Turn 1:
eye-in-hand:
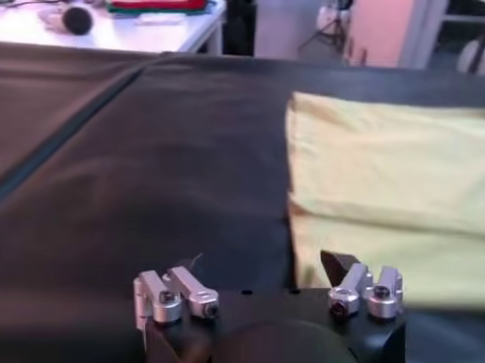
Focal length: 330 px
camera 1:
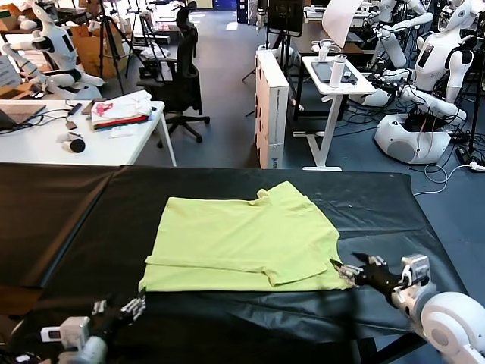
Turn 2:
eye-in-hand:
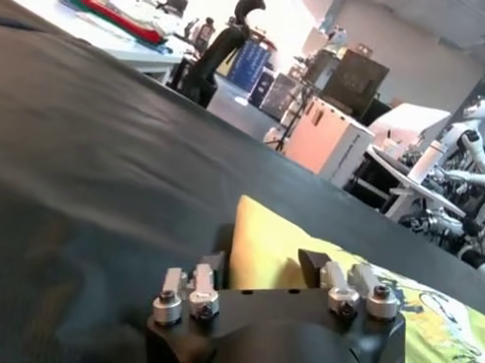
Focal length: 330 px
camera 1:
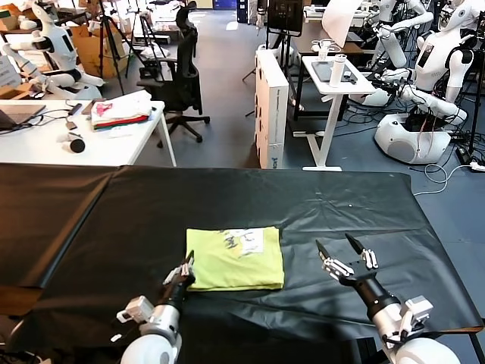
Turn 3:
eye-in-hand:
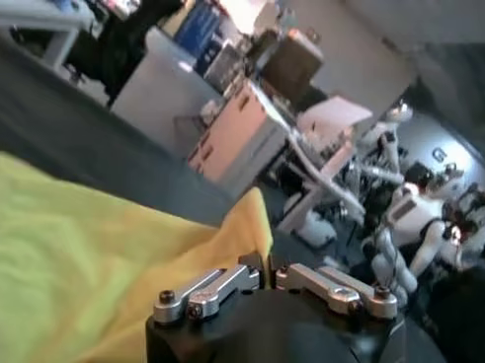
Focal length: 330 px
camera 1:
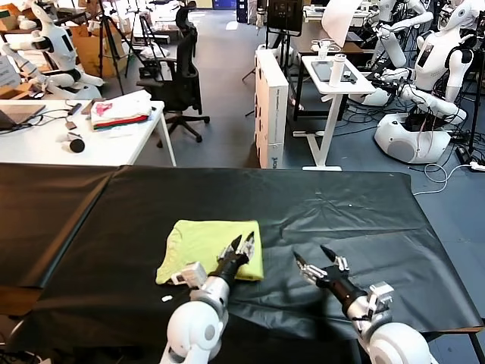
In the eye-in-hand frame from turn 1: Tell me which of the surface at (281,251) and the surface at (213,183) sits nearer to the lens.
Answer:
The surface at (281,251).
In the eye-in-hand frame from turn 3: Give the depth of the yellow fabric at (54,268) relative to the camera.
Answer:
10 inches.
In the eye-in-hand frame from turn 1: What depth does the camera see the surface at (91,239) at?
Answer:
11 inches.
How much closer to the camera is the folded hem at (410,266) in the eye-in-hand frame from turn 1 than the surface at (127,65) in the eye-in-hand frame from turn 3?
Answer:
62 inches.
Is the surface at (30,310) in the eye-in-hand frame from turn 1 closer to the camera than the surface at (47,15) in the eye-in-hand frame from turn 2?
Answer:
Yep.
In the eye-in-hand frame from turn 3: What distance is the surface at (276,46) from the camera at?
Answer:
83 inches.
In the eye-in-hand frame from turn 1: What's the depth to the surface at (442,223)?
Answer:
11 inches.
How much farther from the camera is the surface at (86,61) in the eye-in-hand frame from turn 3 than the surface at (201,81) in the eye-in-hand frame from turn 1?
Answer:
45 inches.
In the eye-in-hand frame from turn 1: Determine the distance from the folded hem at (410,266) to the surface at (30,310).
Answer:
11 inches.
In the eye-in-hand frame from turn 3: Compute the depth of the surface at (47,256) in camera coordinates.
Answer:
10 inches.
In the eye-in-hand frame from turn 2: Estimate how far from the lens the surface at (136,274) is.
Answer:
7 inches.
